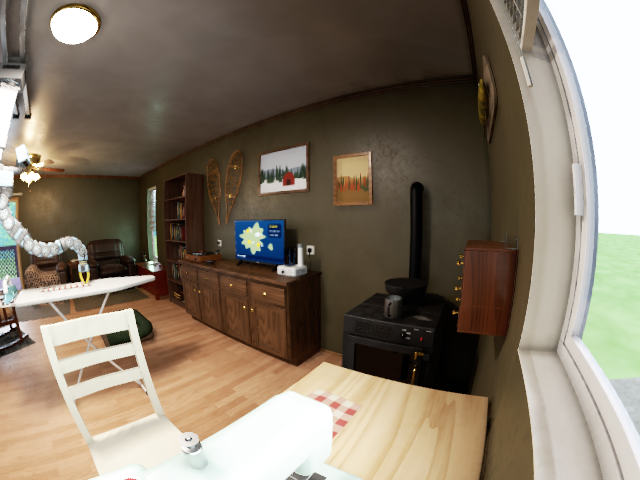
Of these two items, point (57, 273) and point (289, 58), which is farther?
point (57, 273)

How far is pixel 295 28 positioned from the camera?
3.789 feet

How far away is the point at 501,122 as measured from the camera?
739mm

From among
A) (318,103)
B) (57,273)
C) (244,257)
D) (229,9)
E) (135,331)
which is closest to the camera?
(135,331)

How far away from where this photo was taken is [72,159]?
2.76 m

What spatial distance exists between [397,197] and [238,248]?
1714 mm

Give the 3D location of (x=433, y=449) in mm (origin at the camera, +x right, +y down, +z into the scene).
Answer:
(264, 488, 428)

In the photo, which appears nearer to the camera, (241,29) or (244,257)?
(241,29)

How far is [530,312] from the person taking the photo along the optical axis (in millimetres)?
412

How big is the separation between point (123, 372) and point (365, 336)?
1.23 m

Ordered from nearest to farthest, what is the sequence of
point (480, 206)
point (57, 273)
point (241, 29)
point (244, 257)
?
point (241, 29), point (480, 206), point (244, 257), point (57, 273)

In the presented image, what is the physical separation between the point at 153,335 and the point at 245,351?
1.10 metres

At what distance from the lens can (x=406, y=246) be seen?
75.41 inches

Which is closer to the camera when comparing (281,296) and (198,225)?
(281,296)

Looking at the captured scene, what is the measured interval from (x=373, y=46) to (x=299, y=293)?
1924mm

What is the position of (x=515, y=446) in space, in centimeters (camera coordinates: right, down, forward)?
(31.0, 32.7, 23.5)

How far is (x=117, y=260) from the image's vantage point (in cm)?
430.4

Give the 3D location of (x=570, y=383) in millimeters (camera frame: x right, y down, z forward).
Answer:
(446, 256, 257)

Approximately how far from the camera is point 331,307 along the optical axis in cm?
233.0

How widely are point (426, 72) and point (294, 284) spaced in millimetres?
1963

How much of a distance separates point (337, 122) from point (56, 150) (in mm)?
3940

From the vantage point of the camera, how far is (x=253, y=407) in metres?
1.52

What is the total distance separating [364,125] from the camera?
202.3cm
